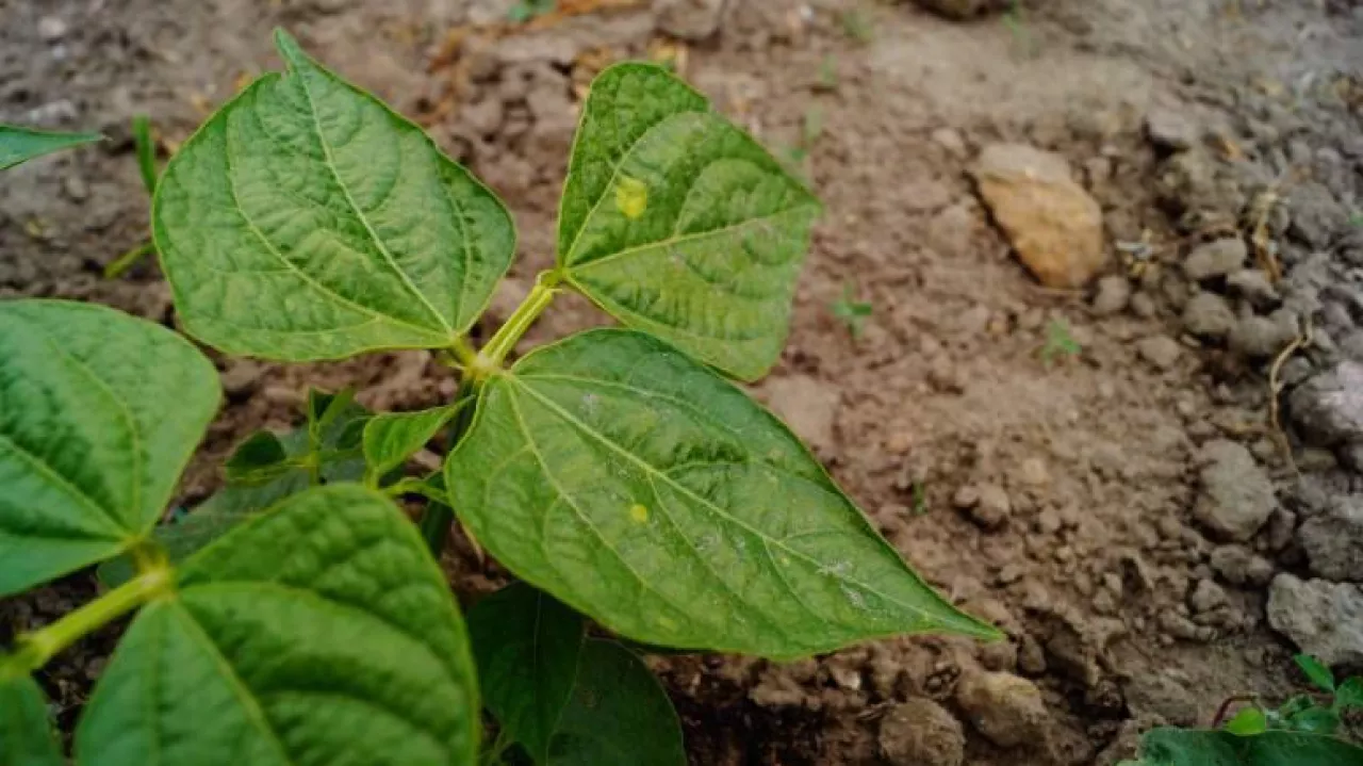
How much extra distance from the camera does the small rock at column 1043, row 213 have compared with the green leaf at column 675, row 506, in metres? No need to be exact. 0.14 m
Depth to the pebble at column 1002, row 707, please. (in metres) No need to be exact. 0.32 m
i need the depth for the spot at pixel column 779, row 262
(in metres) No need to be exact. 0.32 m
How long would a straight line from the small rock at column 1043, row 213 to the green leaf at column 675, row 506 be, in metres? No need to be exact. 0.18 m
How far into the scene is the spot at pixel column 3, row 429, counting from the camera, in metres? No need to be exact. 0.25 m
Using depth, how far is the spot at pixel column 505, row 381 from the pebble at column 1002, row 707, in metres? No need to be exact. 0.12 m
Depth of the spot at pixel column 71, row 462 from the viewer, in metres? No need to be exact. 0.25 m
